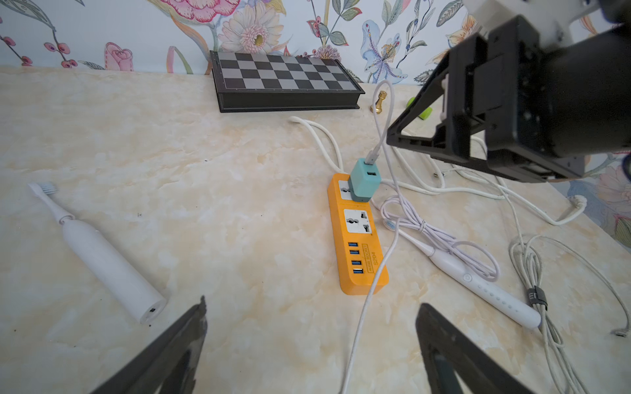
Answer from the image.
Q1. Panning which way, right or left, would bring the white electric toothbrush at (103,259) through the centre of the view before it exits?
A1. Left

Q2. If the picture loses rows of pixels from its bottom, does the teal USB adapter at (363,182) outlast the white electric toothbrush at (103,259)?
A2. Yes

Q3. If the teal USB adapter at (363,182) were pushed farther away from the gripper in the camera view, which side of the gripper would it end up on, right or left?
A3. Right

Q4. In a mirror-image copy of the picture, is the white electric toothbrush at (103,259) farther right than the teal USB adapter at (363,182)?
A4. Yes

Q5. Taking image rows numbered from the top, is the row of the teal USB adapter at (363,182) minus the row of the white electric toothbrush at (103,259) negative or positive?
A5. Negative

